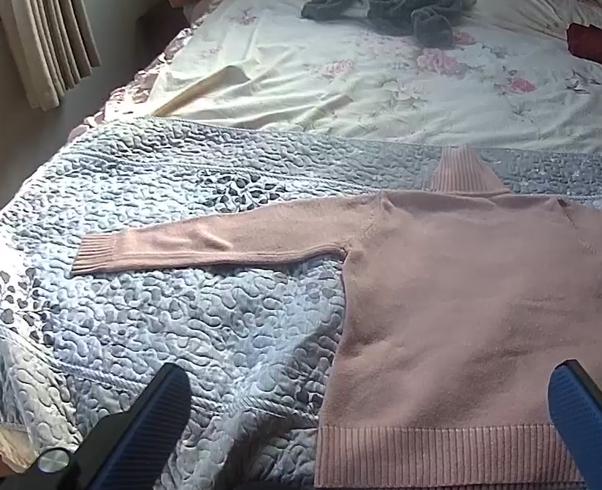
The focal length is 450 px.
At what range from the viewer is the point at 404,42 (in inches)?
51.49

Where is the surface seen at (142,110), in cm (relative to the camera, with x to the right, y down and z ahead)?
(-42.4, -34.6, 109.3)

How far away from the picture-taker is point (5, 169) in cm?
133.3

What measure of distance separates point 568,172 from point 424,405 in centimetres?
63.3

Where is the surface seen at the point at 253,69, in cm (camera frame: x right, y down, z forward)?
(-14.8, -49.7, 121.5)

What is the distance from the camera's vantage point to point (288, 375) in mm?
559

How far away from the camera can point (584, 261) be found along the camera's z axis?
2.102ft

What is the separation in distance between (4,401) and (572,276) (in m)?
0.935

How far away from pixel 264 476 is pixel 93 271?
44.2 cm

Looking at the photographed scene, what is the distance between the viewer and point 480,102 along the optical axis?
3.507 feet

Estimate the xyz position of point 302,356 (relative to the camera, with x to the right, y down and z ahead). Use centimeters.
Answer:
(0.0, 14.6, 57.8)

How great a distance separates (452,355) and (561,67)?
1135 mm

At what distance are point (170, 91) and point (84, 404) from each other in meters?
0.857

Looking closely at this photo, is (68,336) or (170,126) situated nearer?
(68,336)

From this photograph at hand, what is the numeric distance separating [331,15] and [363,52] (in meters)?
0.313

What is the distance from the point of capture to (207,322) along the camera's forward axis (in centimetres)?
63.8

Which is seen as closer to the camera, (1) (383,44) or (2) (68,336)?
(2) (68,336)

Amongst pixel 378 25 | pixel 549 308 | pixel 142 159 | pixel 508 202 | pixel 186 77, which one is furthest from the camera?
pixel 378 25

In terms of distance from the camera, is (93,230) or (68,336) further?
(93,230)

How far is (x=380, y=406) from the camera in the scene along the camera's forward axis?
0.533m

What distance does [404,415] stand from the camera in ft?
1.698

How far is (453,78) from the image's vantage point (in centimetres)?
115.8

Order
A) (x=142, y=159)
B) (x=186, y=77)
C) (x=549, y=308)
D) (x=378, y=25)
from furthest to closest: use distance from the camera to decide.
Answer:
(x=378, y=25), (x=186, y=77), (x=142, y=159), (x=549, y=308)
